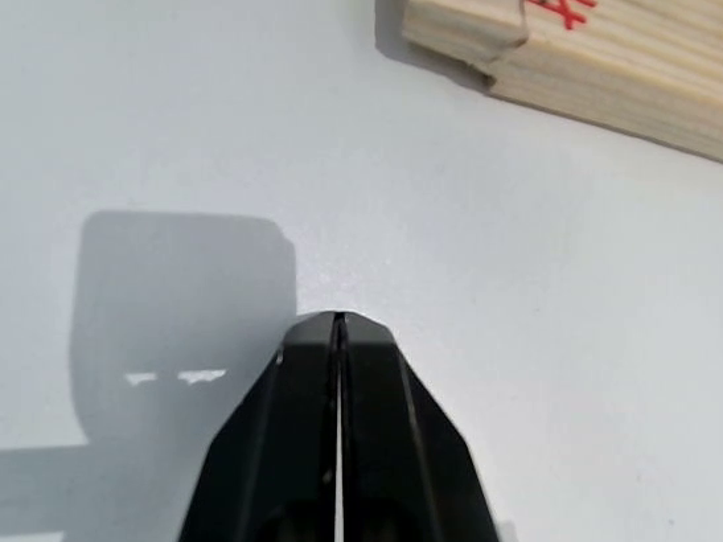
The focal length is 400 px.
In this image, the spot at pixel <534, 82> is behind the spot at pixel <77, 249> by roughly 0.03 meters.
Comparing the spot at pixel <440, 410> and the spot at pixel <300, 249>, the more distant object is the spot at pixel <300, 249>.
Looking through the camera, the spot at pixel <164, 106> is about 0.10 meters away.
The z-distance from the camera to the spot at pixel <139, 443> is 0.08 meters.
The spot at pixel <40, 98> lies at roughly 0.10 meters from the camera.
